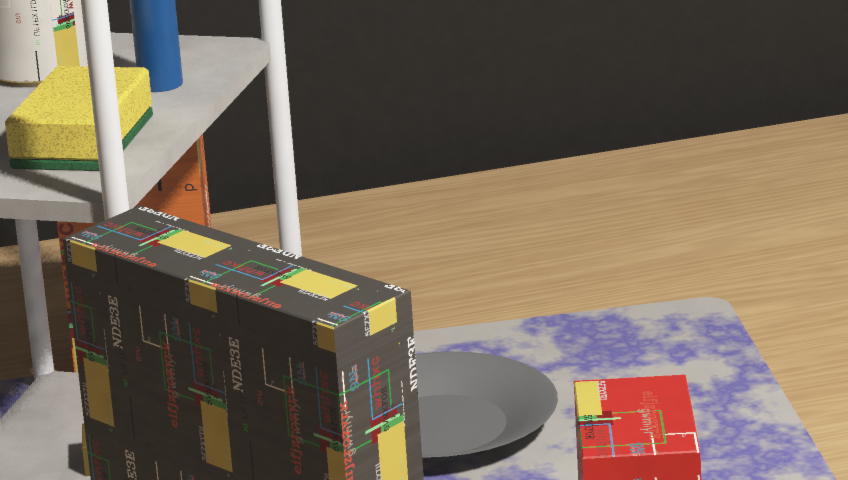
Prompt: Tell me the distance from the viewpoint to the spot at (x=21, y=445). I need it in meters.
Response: 1.99 meters

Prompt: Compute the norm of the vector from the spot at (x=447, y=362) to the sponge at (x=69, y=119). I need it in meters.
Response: 0.41 meters

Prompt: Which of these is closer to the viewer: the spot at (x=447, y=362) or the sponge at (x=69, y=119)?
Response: the sponge at (x=69, y=119)

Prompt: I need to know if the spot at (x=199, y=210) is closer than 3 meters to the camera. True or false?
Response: true

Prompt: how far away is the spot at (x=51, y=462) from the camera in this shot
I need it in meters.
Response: 1.97 meters

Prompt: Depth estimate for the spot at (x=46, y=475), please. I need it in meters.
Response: 1.95 meters

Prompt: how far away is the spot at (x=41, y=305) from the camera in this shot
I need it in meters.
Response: 2.07 meters

